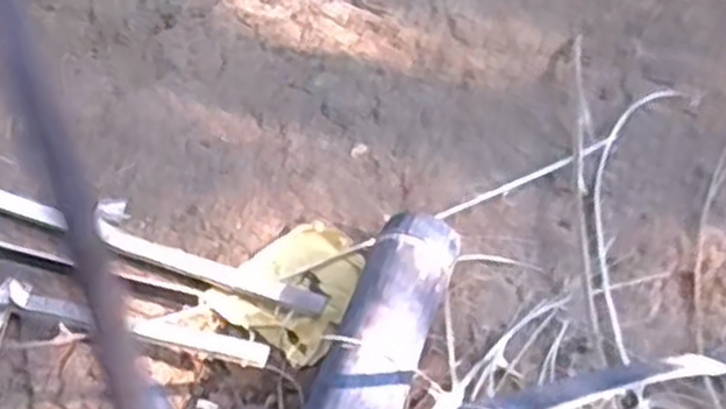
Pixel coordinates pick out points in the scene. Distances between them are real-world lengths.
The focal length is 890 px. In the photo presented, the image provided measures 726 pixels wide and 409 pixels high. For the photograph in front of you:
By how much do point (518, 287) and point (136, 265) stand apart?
469 millimetres

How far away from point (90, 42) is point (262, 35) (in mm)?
291

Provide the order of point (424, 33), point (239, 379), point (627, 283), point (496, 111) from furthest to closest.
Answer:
point (424, 33) > point (496, 111) > point (627, 283) > point (239, 379)

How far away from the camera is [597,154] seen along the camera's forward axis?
1.348 meters

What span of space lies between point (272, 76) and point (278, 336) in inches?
20.25

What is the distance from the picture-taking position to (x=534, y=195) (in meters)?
1.279

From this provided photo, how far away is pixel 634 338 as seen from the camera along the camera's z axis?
1.110 metres

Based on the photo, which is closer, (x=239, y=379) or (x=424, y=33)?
(x=239, y=379)

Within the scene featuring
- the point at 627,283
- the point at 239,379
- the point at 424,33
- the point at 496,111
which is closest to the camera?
the point at 239,379

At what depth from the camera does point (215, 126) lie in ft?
4.270

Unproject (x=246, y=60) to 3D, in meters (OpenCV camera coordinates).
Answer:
(-0.191, -0.235, 1.436)

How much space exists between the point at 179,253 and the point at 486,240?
1.290 feet

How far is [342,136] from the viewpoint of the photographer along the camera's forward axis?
1.319 meters

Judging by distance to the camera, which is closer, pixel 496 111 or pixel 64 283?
pixel 64 283

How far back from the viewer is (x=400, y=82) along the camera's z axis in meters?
1.437

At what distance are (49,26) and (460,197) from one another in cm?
74.5

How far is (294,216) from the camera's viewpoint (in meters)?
1.186

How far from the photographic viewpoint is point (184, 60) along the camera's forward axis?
142.0 centimetres

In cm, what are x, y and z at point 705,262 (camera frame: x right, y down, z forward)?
(41.2, 7.1, 123.1)

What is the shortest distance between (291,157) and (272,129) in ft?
0.228

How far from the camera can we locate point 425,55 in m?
1.509

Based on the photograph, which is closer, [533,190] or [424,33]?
[533,190]

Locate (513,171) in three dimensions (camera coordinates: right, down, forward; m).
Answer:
(0.197, -0.046, 1.297)
